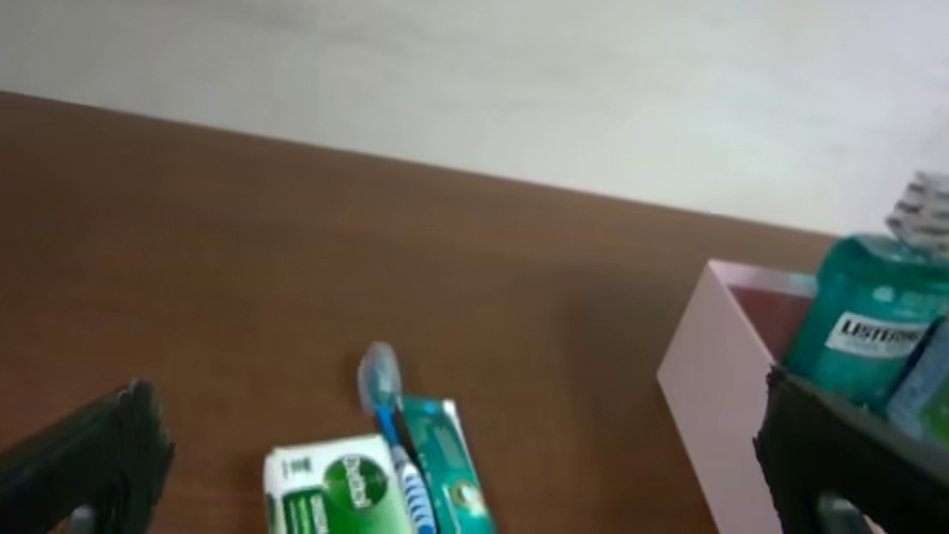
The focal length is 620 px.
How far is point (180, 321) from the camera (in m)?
0.371
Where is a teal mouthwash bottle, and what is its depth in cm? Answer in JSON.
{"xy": [892, 277], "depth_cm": 32.2}
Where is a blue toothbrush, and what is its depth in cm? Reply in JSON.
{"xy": [380, 384], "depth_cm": 33.1}
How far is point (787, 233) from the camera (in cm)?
66.5
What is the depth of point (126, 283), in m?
0.391
